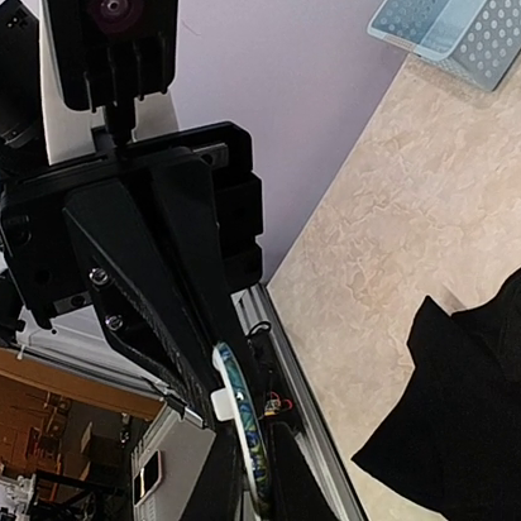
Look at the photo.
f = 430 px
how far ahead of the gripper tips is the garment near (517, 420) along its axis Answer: ~0.090 metres
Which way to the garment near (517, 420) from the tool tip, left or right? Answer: right
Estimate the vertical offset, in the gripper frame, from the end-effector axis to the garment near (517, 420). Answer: 0.138 metres down
